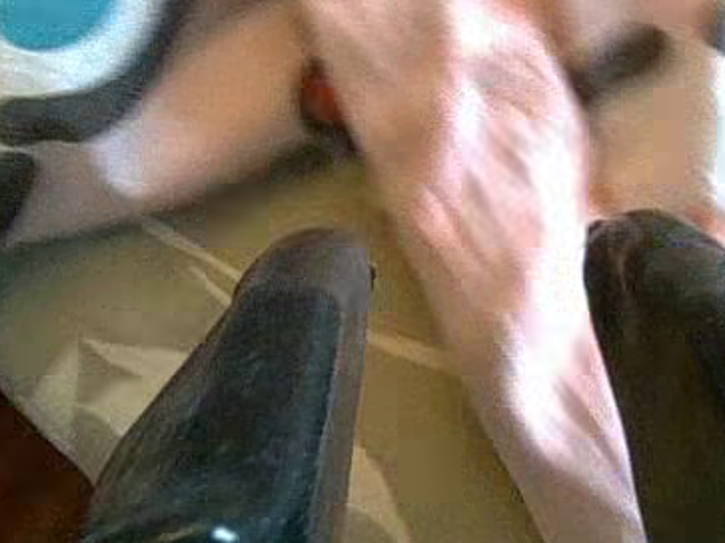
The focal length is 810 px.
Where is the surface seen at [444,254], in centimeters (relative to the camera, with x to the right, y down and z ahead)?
(1.4, -0.3, 13.7)

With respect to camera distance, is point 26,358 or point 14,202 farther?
point 26,358

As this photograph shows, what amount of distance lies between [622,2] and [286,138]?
0.232 feet

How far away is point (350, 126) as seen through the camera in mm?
147

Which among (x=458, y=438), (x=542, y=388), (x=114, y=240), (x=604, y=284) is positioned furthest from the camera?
(x=114, y=240)

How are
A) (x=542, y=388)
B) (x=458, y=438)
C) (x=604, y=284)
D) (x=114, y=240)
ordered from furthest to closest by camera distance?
(x=114, y=240) → (x=458, y=438) → (x=542, y=388) → (x=604, y=284)

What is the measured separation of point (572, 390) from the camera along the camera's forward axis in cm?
12.8

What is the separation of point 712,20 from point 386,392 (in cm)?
9.3

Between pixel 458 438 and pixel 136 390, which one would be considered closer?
pixel 458 438

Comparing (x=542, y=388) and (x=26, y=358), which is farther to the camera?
(x=26, y=358)

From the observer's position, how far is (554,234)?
0.134 m

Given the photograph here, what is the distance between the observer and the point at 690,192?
5.37 inches

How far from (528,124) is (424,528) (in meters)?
0.079

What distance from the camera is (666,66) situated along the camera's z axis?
13.5 centimetres

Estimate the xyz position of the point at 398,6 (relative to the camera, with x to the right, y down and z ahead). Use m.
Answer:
(0.006, -0.047, 0.139)

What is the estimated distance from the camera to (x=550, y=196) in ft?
0.443

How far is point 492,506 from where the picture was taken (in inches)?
5.90

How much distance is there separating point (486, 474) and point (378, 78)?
75 mm

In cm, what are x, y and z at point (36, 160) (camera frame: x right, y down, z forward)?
(-6.1, -2.1, 15.7)

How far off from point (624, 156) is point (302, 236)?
6.7 cm

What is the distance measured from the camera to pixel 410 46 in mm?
139

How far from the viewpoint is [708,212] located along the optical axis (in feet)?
0.447
